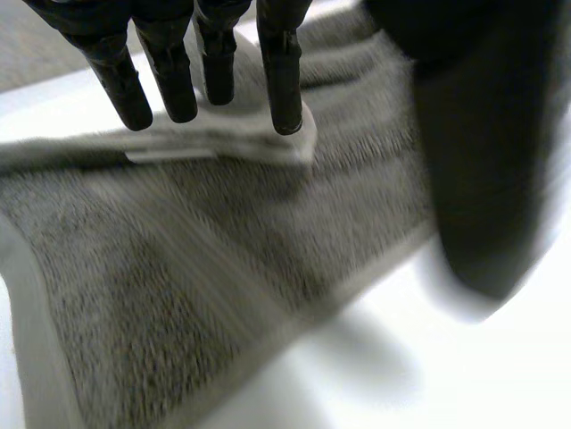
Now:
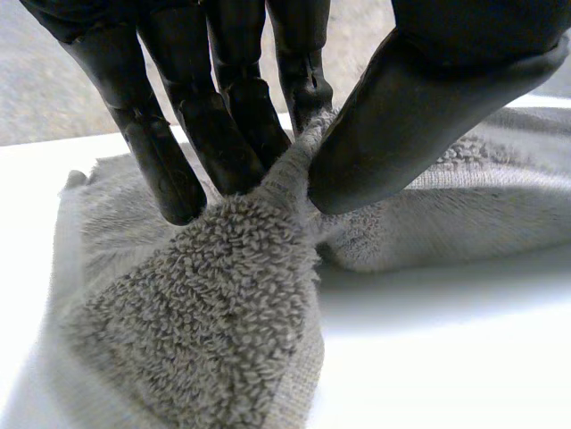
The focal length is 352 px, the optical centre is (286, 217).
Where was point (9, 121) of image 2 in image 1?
out of view
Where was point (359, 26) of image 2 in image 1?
out of view
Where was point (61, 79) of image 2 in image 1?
out of view
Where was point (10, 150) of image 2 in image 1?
out of view
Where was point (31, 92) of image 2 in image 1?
out of view
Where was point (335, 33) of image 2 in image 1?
out of view
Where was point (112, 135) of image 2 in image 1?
[50, 81]
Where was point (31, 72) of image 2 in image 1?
out of view
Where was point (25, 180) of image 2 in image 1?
out of view
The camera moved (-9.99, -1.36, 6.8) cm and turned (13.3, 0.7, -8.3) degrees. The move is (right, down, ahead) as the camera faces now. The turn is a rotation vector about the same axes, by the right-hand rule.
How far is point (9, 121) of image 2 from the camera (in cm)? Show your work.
In image 1: out of view, so can't triangulate
Depth by eye ≈ 49.7 cm
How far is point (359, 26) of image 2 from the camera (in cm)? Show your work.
In image 1: out of view, so can't triangulate
Depth by eye ≈ 68.7 cm
